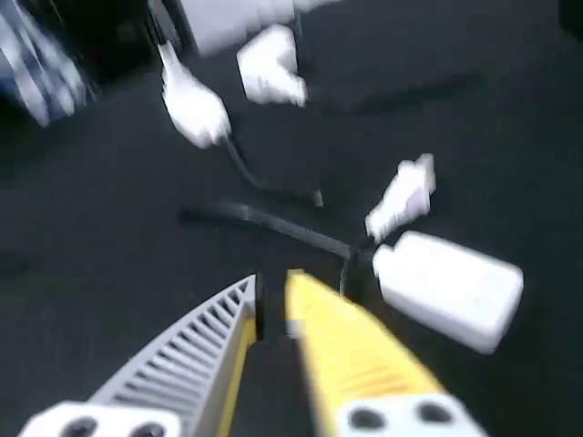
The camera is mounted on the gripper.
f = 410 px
[INFO] the point at (279, 24) camera range (millimetres): 375
[INFO] the point at (484, 368) camera range (millimetres): 164
[INFO] the point at (14, 316) camera range (millimetres): 229
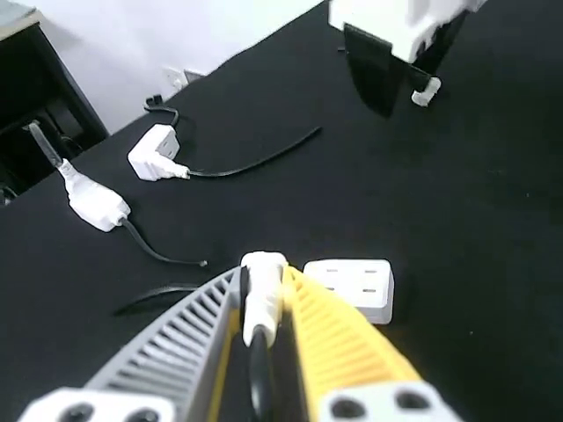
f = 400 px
[INFO] the point at (90, 131) camera range (millimetres): 1426
[INFO] the point at (127, 316) camera range (millimetres): 269
[INFO] the point at (453, 133) camera range (millimetres): 311
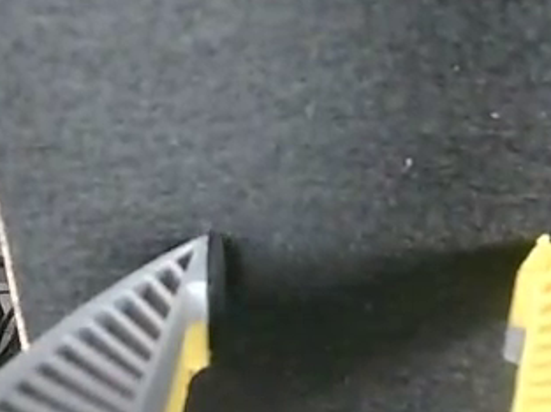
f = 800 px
[INFO] the point at (458, 4) camera range (millimetres): 96
[INFO] the point at (30, 303) camera range (millimetres): 125
[INFO] the point at (499, 110) camera range (millimetres): 105
